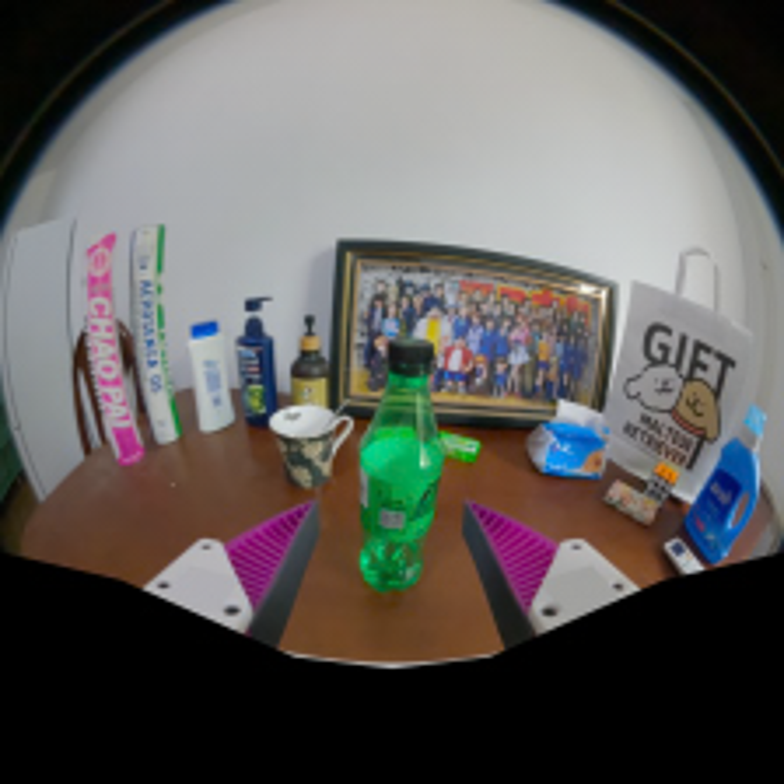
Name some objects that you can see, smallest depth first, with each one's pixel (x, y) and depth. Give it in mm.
- green plastic bottle: [400, 446]; 201 mm
- camouflage mug: [306, 442]; 374 mm
- blue tissue pack: [558, 446]; 450 mm
- small green packet: [456, 446]; 505 mm
- dark blue pump bottle: [257, 372]; 510 mm
- brown pump bottle: [309, 376]; 519 mm
- framed group photo: [512, 337]; 577 mm

